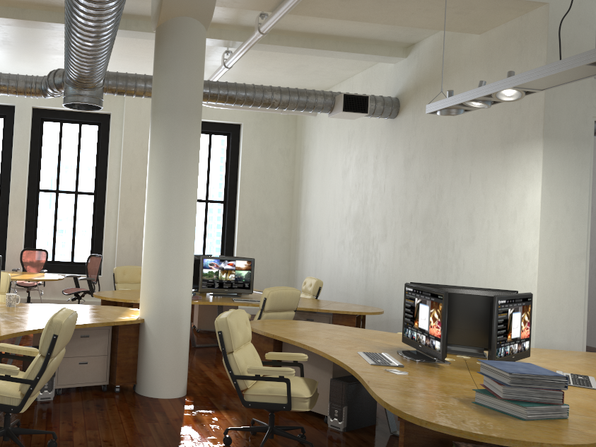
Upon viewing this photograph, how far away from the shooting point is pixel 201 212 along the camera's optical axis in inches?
831

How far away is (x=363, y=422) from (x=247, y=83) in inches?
294

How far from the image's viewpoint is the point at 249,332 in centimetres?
507

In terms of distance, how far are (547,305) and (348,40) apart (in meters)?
4.38

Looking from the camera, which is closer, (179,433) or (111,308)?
(179,433)

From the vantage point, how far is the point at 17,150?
11.4 meters

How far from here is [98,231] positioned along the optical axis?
12203 mm

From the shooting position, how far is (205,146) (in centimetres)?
2115

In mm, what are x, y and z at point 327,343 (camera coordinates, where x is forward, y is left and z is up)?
(5532, -235, -1016)

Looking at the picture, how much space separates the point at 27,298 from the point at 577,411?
916cm

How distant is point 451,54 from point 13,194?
8040 millimetres

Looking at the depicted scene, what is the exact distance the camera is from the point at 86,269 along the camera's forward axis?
33.6 feet

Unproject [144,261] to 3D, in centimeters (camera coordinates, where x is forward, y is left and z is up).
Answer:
(604, 149, -38)

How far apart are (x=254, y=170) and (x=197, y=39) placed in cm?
714

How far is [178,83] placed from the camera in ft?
19.7

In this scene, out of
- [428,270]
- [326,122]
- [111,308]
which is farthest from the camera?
[326,122]

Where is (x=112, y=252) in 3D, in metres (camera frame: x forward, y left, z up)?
(12.13, 3.65, -0.60)

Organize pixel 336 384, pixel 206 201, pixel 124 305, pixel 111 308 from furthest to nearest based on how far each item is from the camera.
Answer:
pixel 206 201, pixel 124 305, pixel 111 308, pixel 336 384

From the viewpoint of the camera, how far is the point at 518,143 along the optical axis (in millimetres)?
7382

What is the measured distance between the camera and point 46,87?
27.1 ft

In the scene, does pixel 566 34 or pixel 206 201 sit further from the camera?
pixel 206 201

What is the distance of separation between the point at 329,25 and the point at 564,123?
3.07 metres

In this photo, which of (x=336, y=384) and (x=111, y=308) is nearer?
(x=336, y=384)
